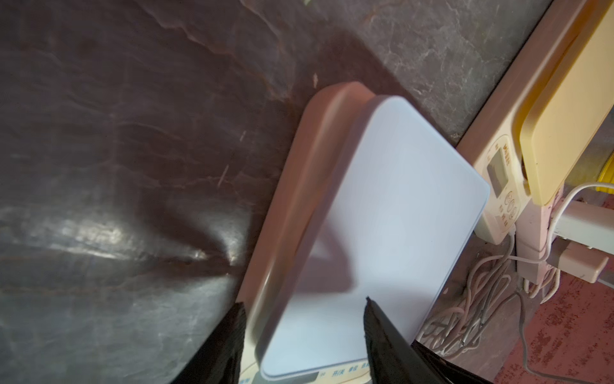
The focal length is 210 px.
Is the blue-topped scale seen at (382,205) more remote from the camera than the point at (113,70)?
Yes.
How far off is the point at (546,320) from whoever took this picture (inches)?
24.1 in.
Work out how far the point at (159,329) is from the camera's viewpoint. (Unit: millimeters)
100 mm.
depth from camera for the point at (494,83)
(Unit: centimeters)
16.3 cm.
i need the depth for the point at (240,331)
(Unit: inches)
3.5 in.
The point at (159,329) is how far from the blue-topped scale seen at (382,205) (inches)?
4.5 in.
